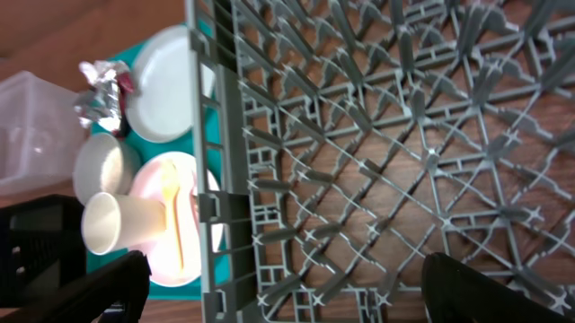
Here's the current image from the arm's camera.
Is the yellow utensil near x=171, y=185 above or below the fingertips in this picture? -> In the picture, the yellow utensil near x=171, y=185 is above the fingertips.
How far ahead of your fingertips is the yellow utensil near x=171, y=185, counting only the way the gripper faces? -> The yellow utensil near x=171, y=185: 30cm.
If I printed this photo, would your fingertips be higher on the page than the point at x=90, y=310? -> Yes.
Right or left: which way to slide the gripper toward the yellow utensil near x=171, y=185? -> Left for the yellow utensil near x=171, y=185.
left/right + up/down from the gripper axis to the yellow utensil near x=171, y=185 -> It's 17cm left and 14cm down.
